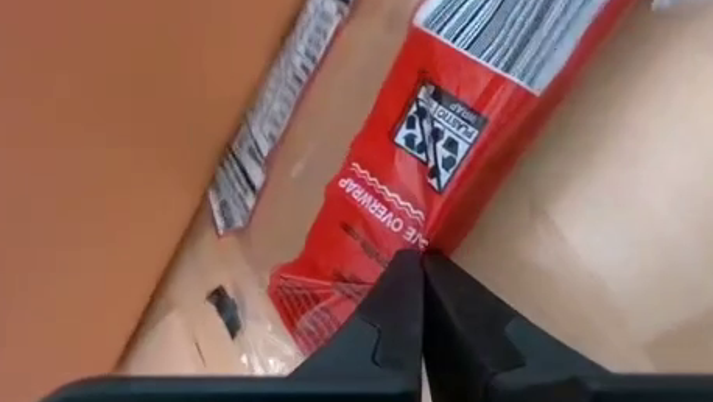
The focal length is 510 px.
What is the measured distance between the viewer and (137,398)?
0.116 ft

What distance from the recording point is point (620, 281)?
9.6cm

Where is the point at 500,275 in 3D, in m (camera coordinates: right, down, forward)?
(0.033, 0.017, 0.113)

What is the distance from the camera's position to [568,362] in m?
0.061

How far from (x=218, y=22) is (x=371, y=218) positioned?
0.071m

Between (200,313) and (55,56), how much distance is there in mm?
96

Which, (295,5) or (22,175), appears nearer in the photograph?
(22,175)

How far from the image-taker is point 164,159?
157mm

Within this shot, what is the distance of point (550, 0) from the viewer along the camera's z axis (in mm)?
90

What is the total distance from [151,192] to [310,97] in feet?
0.196

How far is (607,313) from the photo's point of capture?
3.81 inches

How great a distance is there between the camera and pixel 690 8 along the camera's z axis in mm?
91

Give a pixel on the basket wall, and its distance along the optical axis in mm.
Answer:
(53, 133), 126 mm

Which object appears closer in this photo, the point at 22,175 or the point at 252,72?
the point at 22,175

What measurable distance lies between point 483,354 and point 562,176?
5.5 cm

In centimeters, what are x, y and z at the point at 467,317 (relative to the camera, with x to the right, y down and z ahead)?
(1.6, 1.7, 7.4)

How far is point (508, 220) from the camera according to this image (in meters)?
0.112

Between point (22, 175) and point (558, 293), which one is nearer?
point (558, 293)

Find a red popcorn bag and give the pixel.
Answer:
(505,70)
